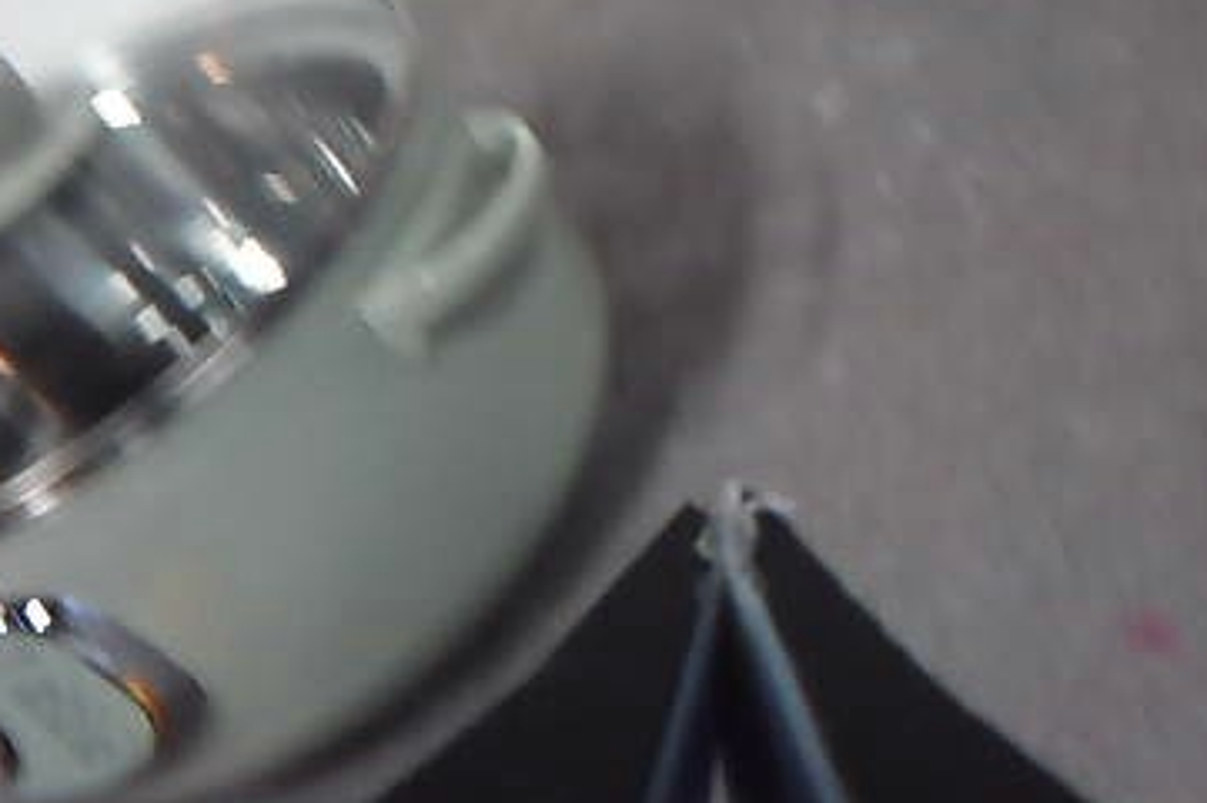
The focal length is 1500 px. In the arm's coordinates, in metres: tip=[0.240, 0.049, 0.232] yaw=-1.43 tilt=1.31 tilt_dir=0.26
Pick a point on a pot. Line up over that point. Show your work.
Pot: pixel (215, 456)
Where the gripper would land: below the image
Error right in the image: about -0.181 m
Error up in the image: about 0.168 m
Image right, in the arm's axes = (cos(yaw), sin(yaw)) = (cos(-1.43), sin(-1.43)) = (0.140, -0.990)
Image up, in the arm's axes = (-sin(yaw), cos(yaw)) = (0.990, 0.140)
Move = error right * image right + error up * image up = -0.181 * (0.140, -0.990) + 0.168 * (0.990, 0.140) = (0.141, 0.203) m
Goal = tip + move = (0.240, 0.049) + (0.141, 0.203) = (0.381, 0.252) m
Distance to move = sqrt(0.141^2 + 0.203^2) = 0.247 m
Lined up already (within 0.02 m)? 0.247 >= 0.02, so no
